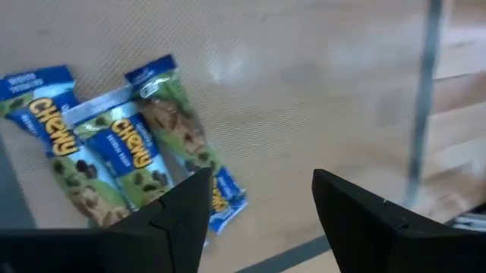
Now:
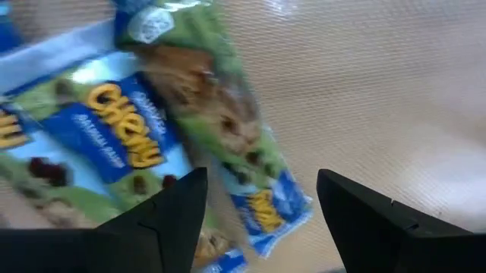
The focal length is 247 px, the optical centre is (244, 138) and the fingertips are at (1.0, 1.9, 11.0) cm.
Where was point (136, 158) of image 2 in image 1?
[136, 161]
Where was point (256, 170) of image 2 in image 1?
[204, 165]
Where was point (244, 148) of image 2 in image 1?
[196, 150]
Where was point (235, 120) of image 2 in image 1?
[191, 136]
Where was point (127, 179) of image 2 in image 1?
[130, 174]
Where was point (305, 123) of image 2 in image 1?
[232, 140]
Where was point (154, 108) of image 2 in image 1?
[146, 131]
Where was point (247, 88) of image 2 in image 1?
[196, 119]
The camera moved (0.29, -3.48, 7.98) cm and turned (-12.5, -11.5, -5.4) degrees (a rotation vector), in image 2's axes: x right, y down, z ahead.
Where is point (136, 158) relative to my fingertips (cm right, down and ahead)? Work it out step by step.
In image 1: (136, 161)
Lens distortion: small
Without the rotation = (136, 161) rotated by (12.5, 11.5, 5.4) degrees = (191, 100)
Parallax in y = 100 - 158 = -58 px
Pixels from centre = 100 - 138 = -38 px
Depth = (focal length * move down - pixels from centre * move ahead) / parallax = (247 * (-3.48) - (-38) * 7.98) / (-58) = (-859.56 - (-303.24)) / (-58) = -556.32 / (-58) = 9.6 cm
Right of the camera = (x - centre x) * depth / focal length = (136 - 244) * 9.6 / 247 = -4.2 cm
Down from the camera = (y - centre y) * depth / focal length = (158 - 138) * 9.6 / 247 = 0.8 cm
Offset = (right, down, depth) - fingertips = (-4.2, 0.8, 9.6) - (1.0, 1.9, 11.0) = (-5.2, -1.1, -1.4) cm
Between the fingers? no
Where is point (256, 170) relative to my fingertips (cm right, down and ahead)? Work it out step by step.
In image 1: (204, 165)
Lens distortion: small
Without the rotation = (204, 165) rotated by (12.5, 11.5, 5.4) degrees = (254, 109)
Parallax in y = 109 - 170 = -61 px
Pixels from centre = 109 - 138 = -29 px
Depth = (focal length * move down - pixels from centre * move ahead) / parallax = (247 * (-3.48) - (-29) * 7.98) / (-61) = (-859.56 - (-231.42)) / (-61) = -628.14 / (-61) = 10.3 cm
Right of the camera = (x - centre x) * depth / focal length = (256 - 244) * 10.3 / 247 = 0.5 cm
Down from the camera = (y - centre y) * depth / focal length = (170 - 138) * 10.3 / 247 = 1.3 cm
Offset = (right, down, depth) - fingertips = (0.5, 1.3, 10.3) - (1.0, 1.9, 11.0) = (-0.5, -0.6, -0.7) cm
Between the fingers? yes
